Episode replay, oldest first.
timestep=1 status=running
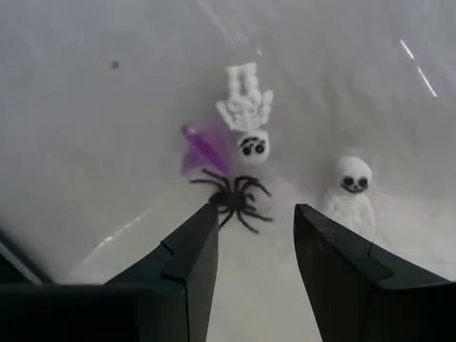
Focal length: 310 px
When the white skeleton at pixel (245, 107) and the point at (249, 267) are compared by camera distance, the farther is the point at (249, 267).
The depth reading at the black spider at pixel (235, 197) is thirteen centimetres.
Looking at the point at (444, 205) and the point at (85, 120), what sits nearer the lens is the point at (444, 205).
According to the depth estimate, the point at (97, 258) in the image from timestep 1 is sixteen centimetres from the camera.
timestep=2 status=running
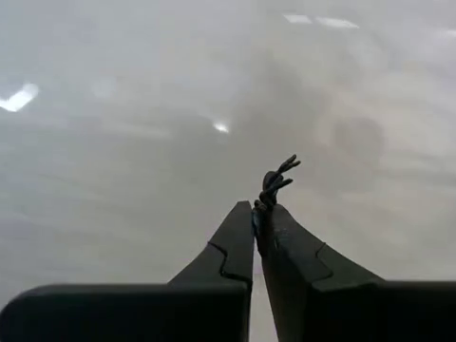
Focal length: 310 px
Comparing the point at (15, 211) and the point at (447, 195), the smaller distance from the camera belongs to the point at (447, 195).
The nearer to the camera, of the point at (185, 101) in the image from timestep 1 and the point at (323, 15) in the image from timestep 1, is the point at (323, 15) in the image from timestep 1.
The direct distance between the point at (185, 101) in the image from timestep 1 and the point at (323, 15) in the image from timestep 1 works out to six centimetres.
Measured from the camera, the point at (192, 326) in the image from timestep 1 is six centimetres away.
